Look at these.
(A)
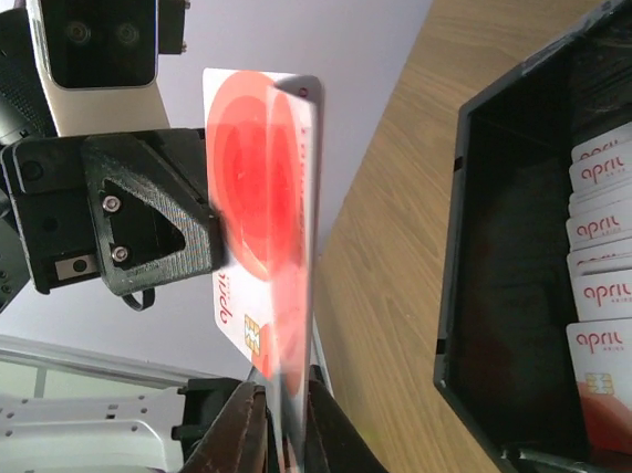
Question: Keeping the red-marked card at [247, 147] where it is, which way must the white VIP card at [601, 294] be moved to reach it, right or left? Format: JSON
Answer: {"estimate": "left"}

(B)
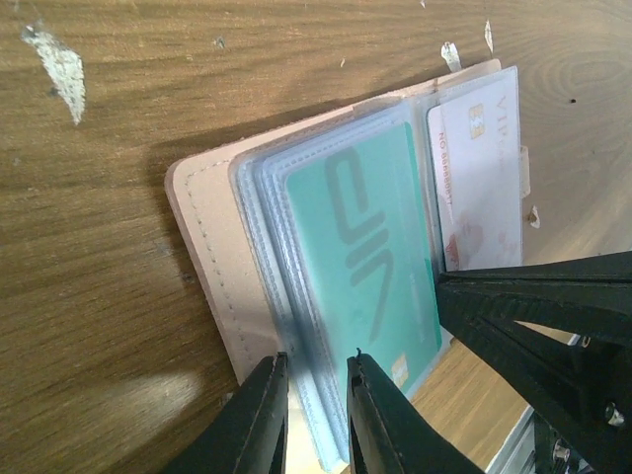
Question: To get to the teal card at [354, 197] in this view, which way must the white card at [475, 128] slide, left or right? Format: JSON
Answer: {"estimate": "left"}

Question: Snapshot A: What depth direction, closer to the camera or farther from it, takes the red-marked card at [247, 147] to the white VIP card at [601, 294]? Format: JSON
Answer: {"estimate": "farther"}

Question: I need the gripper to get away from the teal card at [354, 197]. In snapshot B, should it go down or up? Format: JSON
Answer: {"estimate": "down"}

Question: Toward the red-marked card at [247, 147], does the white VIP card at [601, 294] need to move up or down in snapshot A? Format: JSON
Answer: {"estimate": "up"}

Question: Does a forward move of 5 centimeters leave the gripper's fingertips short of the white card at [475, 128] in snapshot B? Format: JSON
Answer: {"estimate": true}

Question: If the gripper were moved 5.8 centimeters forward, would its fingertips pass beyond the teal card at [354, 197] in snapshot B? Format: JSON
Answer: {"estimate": true}

